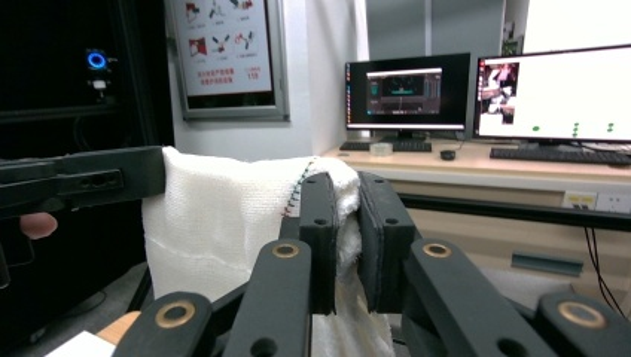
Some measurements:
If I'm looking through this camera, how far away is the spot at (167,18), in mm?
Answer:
Roughly 1583 millimeters.
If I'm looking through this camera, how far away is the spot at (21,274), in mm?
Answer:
Roughly 1415 millimeters.
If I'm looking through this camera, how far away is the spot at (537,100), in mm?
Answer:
Roughly 1346 millimeters.
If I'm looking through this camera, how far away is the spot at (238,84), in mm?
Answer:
Roughly 1524 millimeters.
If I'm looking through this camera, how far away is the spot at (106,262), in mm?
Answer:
Roughly 1755 millimeters.
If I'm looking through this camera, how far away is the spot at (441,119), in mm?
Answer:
Roughly 1598 millimeters.
